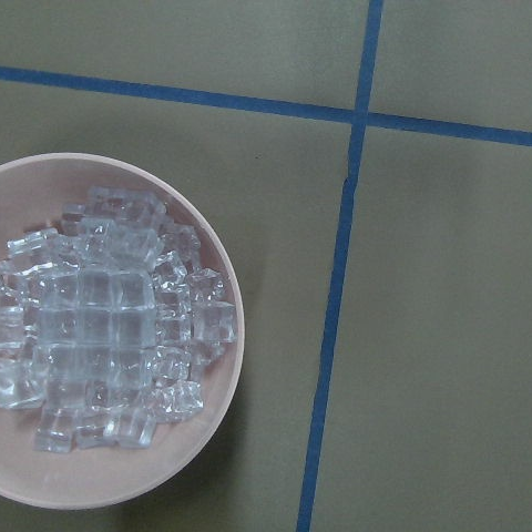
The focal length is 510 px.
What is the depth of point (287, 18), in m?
0.378
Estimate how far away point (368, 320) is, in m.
0.380
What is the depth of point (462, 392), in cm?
37.9
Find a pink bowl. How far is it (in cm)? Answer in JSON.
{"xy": [18, 196], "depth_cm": 31.3}
